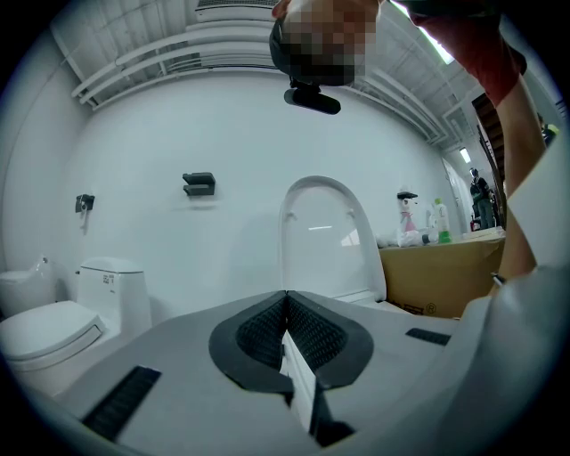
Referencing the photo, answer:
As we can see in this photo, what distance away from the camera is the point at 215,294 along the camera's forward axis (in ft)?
2.257

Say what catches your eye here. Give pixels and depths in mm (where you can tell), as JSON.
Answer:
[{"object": "cardboard box", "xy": [436, 277]}, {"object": "raised toilet lid", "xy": [324, 235], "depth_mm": 526}]

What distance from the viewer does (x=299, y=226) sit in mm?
526

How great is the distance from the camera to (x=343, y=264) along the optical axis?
49.5 centimetres

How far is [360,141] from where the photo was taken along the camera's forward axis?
3.844ft

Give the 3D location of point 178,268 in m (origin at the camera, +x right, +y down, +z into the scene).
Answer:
(-0.636, 0.249, 0.665)

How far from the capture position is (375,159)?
116.9 cm

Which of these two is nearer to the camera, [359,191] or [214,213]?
[214,213]

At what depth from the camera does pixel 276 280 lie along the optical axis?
77.4 centimetres

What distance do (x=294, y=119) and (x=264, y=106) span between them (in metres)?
0.309

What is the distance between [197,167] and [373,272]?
3.793 feet

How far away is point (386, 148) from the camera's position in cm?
128.4

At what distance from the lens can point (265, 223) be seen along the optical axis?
32.06 inches

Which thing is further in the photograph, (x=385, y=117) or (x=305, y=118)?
(x=385, y=117)

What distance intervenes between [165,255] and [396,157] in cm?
250.1

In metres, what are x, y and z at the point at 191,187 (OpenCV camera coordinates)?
(-0.546, -0.232, 0.676)

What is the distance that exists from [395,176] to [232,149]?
166.6cm

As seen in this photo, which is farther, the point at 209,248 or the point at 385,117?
the point at 385,117
